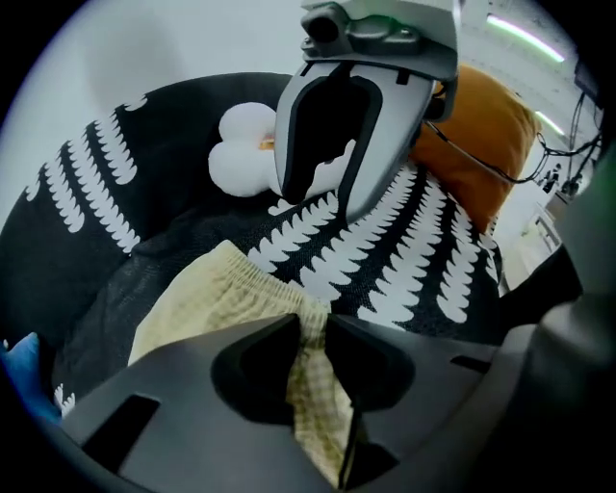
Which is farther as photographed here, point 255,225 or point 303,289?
point 255,225

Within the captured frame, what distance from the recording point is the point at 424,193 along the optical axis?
20.7cm

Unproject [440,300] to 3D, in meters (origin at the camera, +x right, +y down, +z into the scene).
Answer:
(0.126, 0.054, 0.109)

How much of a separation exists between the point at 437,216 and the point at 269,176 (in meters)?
0.269

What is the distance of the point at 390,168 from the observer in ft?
0.200

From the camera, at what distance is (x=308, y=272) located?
0.450ft

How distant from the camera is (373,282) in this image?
126mm

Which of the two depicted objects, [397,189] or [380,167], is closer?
[380,167]

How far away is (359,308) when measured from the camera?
111 millimetres

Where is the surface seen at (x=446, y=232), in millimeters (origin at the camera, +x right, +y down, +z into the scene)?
(186, -17, 157)

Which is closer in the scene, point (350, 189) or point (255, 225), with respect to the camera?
point (350, 189)

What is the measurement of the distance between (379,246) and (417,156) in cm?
22.2

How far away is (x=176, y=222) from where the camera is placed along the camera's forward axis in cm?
20.6

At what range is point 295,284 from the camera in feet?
0.424

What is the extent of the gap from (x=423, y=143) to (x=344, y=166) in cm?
15.3

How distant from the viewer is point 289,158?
0.092m

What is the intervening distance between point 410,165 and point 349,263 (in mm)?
295
